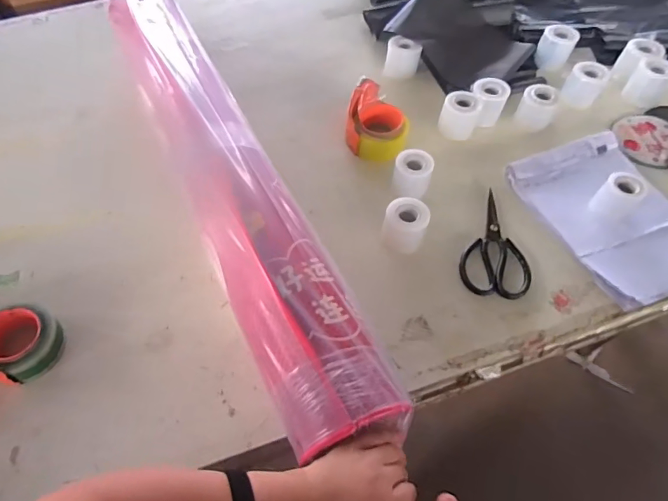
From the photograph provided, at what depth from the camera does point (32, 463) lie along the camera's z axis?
54.5 cm

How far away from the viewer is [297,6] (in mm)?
1159

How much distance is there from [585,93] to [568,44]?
13.6 centimetres

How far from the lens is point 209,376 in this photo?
63.4 centimetres

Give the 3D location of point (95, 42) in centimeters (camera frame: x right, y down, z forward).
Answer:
(-58.1, -49.9, 105.6)

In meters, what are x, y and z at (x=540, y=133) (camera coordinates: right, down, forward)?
(0.397, -0.226, 0.944)

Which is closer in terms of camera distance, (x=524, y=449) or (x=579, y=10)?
(x=579, y=10)

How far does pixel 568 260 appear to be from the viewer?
75.9 centimetres

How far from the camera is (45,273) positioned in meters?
0.722

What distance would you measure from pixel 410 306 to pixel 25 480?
58.2cm

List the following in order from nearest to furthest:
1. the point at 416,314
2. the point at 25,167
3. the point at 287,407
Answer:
the point at 287,407, the point at 416,314, the point at 25,167

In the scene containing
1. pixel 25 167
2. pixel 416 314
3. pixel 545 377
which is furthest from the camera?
pixel 545 377

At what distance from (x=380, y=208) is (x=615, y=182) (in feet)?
1.219

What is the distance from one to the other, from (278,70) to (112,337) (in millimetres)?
734

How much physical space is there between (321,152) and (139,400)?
547 millimetres

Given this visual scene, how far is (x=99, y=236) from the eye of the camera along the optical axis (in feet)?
2.545

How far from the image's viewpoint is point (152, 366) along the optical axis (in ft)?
2.082

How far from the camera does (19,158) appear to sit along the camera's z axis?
0.844 meters

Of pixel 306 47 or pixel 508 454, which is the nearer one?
pixel 306 47

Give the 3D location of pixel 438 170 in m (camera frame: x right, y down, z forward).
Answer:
(0.190, -0.149, 0.887)

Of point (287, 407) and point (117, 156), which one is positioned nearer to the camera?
point (287, 407)

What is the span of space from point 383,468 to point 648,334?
1678mm

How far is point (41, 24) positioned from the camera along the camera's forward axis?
1082 mm
